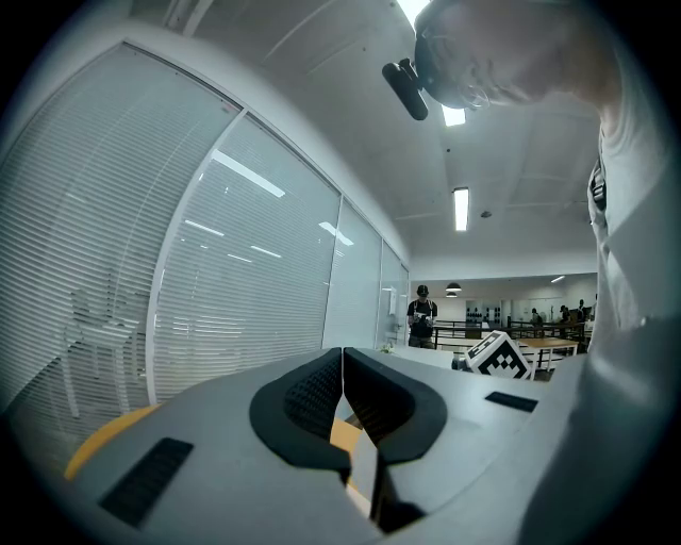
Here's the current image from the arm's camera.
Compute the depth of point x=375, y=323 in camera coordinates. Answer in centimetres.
221.8
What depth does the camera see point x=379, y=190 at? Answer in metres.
2.547
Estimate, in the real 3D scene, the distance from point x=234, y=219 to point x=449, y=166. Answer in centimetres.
310.2
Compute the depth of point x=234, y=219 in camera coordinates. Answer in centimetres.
78.0
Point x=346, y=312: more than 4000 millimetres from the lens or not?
Nope
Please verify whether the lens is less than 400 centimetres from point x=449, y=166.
Yep
